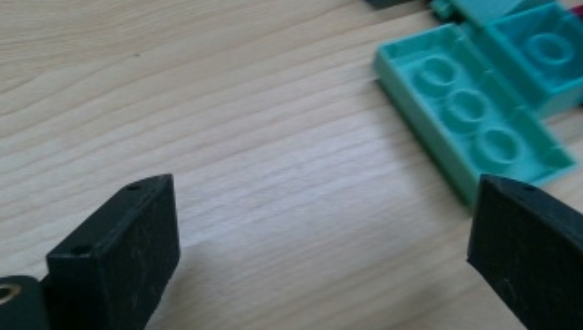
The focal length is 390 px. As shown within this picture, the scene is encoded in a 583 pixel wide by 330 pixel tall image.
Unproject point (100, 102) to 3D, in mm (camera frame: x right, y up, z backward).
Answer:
(-65, 21, -132)

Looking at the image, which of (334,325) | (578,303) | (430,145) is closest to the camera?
(578,303)

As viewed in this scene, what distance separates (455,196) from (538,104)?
38 millimetres

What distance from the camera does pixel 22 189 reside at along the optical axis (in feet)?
0.38

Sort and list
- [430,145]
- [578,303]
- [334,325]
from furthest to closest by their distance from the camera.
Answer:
[430,145] → [334,325] → [578,303]

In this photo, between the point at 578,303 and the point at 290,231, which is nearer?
the point at 578,303

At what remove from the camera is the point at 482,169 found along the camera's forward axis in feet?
0.40

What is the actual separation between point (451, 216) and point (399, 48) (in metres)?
0.06

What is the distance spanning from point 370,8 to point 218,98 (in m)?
0.08

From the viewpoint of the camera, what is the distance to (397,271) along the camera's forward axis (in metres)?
0.11

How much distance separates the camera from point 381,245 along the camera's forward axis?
0.374 ft

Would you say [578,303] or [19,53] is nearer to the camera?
[578,303]

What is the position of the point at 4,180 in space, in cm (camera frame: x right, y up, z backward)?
(-8.6, -0.5, -11.6)

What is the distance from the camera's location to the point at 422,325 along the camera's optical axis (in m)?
0.10

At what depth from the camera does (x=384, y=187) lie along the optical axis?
12.4 centimetres

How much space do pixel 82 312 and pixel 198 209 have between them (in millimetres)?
55

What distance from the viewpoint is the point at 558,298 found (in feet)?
0.22

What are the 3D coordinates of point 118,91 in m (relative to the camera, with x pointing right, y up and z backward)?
(-0.059, 0.025, -0.135)

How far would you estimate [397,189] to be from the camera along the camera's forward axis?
124mm

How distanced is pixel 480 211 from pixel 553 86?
6.7 centimetres

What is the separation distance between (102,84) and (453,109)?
11.8 centimetres

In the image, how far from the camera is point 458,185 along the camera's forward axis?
0.12 m
